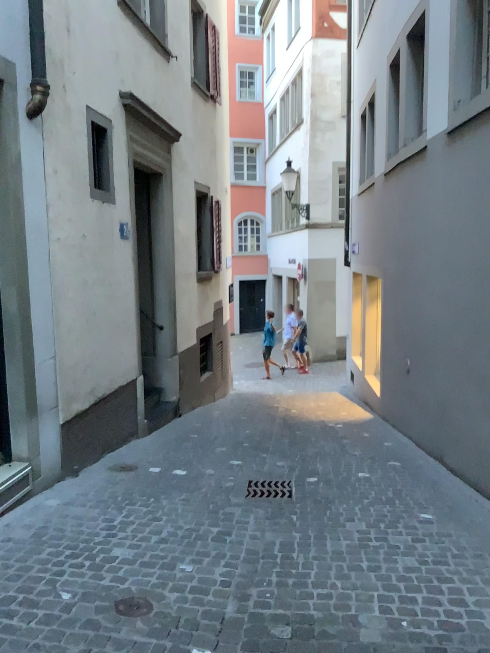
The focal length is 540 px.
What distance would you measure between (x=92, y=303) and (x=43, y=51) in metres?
2.07

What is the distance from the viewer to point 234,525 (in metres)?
3.47

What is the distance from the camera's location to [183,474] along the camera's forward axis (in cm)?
447

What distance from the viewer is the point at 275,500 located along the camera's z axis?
156 inches

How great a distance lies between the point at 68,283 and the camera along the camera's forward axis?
435 cm

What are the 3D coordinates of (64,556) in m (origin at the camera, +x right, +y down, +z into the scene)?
(-0.97, 1.28, 2.94)

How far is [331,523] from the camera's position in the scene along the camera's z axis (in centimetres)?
351

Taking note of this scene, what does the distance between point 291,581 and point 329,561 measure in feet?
1.04

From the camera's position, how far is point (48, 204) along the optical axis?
3969 millimetres

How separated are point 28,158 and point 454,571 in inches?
140

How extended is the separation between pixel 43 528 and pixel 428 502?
2.61 metres

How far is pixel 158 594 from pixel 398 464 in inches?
113

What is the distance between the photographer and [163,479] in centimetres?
431

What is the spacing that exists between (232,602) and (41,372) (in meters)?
2.09

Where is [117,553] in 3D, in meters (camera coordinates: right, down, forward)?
(-0.70, 1.29, 3.00)

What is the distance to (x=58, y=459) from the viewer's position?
4.18m

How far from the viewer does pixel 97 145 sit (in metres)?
4.98

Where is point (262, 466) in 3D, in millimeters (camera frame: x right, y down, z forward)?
(166, 1297, 4785)
